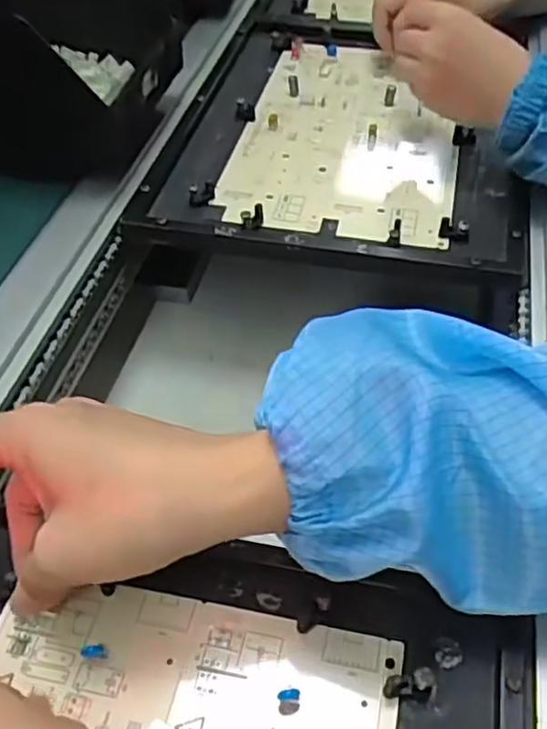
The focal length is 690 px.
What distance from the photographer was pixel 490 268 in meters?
0.438

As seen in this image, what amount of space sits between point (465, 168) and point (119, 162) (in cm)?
25.8

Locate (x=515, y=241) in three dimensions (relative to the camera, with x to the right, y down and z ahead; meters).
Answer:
(0.160, -0.081, 0.457)

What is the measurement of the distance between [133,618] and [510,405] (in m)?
0.183

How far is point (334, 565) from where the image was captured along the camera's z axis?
0.252 metres

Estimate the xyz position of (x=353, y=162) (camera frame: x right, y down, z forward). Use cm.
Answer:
(6.2, -15.5, 53.9)

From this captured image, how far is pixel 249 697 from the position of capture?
0.273 metres

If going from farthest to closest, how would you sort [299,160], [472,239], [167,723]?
[299,160], [472,239], [167,723]

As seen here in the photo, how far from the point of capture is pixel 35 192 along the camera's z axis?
506 millimetres

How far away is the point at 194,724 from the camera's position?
0.877ft

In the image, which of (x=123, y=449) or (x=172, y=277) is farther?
(x=172, y=277)

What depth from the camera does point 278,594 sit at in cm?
30.3

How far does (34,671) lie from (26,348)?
18.6 cm

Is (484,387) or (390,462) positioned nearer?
(390,462)

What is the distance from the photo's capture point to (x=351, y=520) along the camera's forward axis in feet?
0.781

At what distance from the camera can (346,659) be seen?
0.284m

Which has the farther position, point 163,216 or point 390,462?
point 163,216

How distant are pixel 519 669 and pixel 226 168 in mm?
401

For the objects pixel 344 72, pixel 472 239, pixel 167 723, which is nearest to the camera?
pixel 167 723

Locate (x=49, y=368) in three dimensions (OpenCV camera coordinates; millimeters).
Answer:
(-131, 3, 409)

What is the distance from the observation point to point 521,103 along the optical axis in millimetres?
447

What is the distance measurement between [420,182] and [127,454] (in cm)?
34.7

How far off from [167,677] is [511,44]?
0.446 meters
